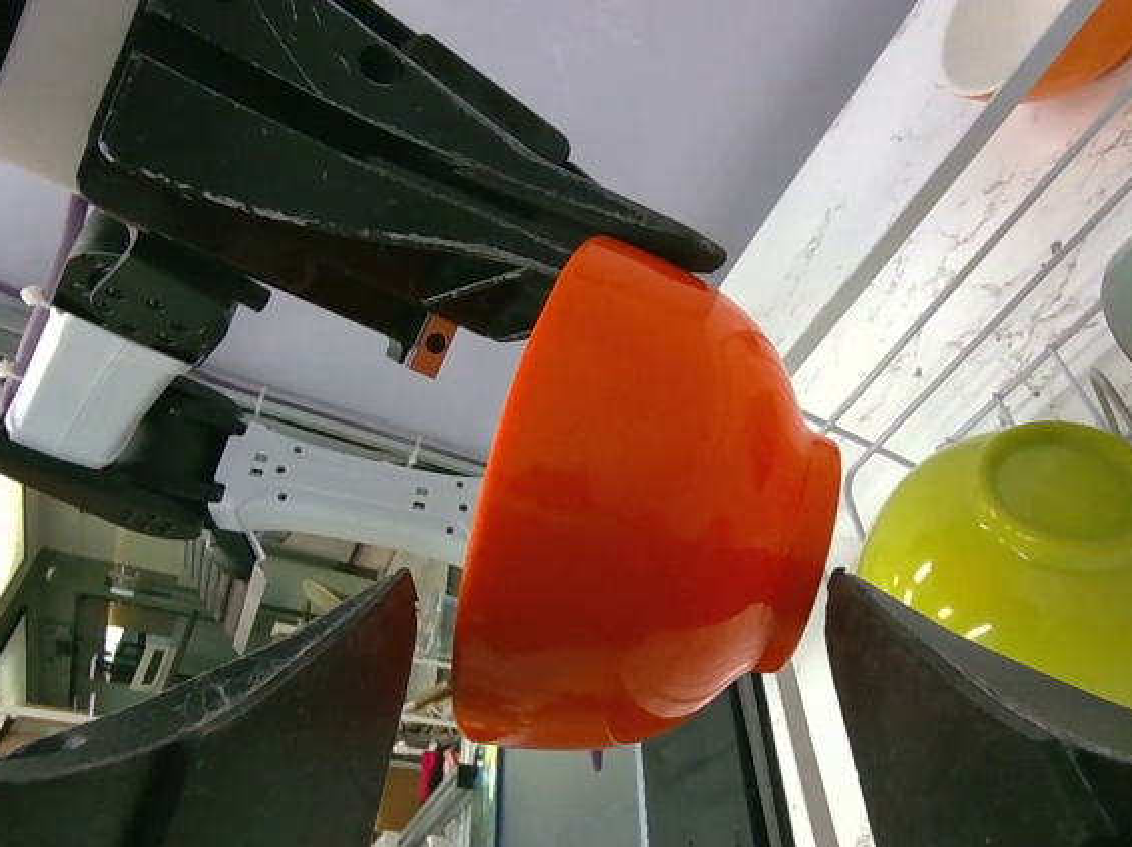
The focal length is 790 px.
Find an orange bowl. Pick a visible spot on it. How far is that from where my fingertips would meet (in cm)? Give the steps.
Where the fingertips would meet: at (619, 592), depth ≈ 14.9 cm
Orange bowl: at (658, 505), depth ≈ 12.5 cm
Forward = object depth − fingertip depth = 12.5 − 14.9 = -2.4 cm
Right of the fingertips ≈ 0.6 cm
Down from the fingertips ≈ -1.7 cm
Distance = √(forward² + right² + down²) = √((-2.4)² + 0.6² + (-1.7)²) = 3.0 cm
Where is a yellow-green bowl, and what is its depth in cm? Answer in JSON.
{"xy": [1040, 539], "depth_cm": 21.7}
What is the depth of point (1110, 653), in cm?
21.5
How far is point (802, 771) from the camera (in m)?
0.441
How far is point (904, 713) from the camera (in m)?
0.107
